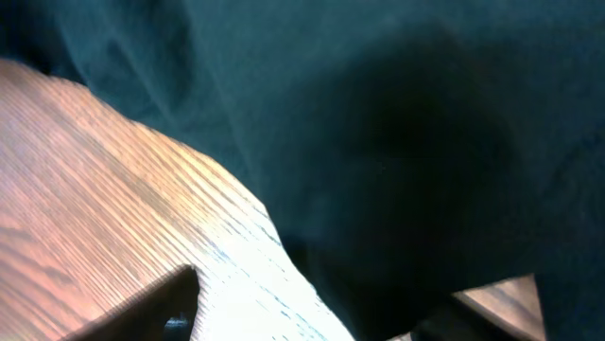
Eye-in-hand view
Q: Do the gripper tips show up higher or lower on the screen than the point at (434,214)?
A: Lower.
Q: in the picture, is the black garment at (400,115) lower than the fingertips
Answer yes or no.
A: No.
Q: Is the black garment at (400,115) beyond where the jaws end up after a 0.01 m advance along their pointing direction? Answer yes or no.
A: Yes.
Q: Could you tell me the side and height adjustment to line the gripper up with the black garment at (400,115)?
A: Right 0.034 m and up 0.044 m.
